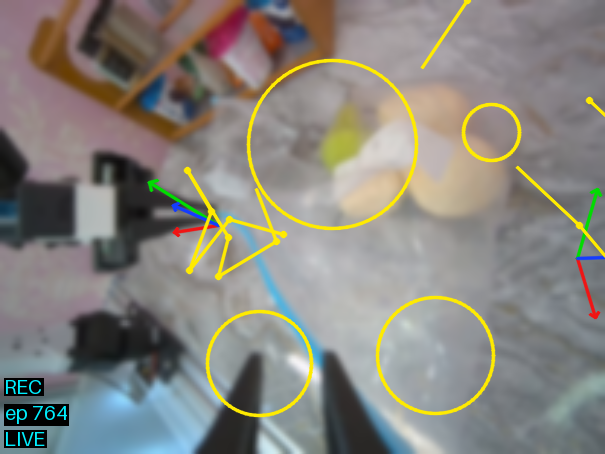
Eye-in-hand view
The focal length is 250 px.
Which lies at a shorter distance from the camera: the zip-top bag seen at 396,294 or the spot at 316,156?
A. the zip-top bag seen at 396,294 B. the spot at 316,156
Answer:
A
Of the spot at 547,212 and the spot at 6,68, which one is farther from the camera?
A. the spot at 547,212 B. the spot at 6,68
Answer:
B
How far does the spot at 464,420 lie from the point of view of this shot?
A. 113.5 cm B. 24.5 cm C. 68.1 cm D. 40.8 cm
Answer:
B
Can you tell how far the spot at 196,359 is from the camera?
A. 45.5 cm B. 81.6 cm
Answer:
A
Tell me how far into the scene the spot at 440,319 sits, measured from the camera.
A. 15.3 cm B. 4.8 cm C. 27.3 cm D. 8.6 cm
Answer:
C
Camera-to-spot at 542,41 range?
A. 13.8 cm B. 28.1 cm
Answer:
B
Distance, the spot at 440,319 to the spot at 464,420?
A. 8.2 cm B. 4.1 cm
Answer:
A
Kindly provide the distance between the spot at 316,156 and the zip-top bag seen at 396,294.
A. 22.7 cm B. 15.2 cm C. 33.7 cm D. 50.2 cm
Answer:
A
